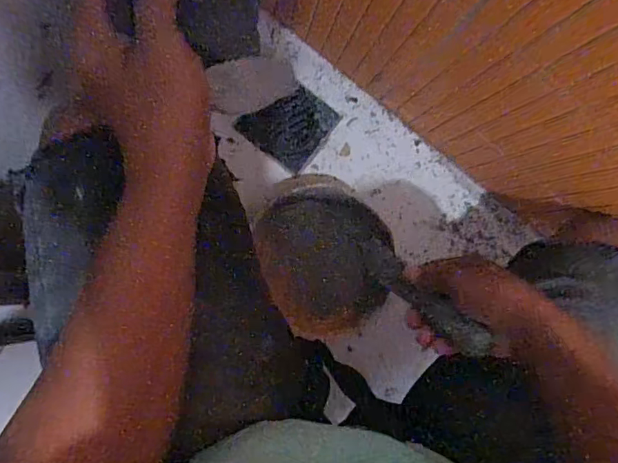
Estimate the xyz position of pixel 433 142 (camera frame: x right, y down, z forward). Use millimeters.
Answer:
(177, -126, 685)

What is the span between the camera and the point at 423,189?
0.69 meters

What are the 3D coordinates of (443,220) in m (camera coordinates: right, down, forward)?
(0.193, -0.016, 0.694)

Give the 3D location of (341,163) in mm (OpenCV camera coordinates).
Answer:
(44, -94, 664)

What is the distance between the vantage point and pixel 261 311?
37.8 cm

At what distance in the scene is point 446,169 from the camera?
2.291 ft

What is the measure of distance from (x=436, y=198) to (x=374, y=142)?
121 millimetres

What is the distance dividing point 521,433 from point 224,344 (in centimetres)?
24.0

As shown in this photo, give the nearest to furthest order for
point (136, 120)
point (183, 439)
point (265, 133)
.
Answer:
point (183, 439) < point (136, 120) < point (265, 133)

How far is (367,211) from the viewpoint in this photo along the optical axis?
616mm

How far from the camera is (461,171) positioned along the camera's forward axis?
70.2 centimetres

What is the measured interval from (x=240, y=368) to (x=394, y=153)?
42.8 cm

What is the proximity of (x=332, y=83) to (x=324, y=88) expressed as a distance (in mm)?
14

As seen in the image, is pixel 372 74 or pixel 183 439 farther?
pixel 372 74

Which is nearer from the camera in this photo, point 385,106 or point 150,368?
point 150,368

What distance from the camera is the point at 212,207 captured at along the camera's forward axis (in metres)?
0.38

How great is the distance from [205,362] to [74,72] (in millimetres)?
217

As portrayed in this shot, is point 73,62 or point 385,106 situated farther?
point 385,106

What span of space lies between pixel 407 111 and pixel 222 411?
499 millimetres

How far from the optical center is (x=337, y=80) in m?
0.67

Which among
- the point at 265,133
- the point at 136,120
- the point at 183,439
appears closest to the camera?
the point at 183,439

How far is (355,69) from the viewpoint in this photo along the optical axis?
66.9 centimetres

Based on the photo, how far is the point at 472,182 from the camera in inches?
27.69
